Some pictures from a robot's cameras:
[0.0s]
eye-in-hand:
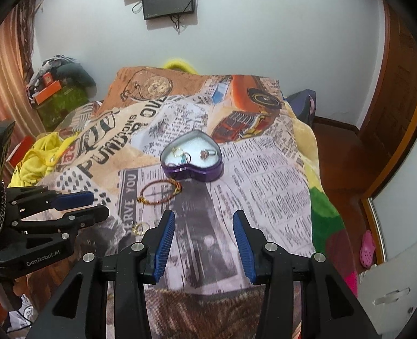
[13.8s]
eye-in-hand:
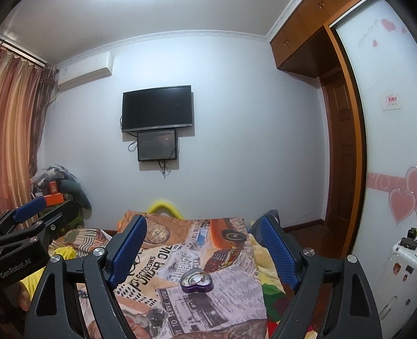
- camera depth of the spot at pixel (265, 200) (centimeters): 178.4
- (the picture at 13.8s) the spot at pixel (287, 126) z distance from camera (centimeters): 175.2
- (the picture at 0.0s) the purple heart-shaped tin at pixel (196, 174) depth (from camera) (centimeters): 26.1
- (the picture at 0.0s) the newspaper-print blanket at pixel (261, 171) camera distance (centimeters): 27.6
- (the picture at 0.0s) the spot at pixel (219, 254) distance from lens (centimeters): 17.0
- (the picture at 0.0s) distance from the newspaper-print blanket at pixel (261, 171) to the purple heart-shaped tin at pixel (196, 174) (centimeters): 11.0
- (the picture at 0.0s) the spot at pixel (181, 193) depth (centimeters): 24.6
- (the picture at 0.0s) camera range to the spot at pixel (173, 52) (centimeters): 113.0
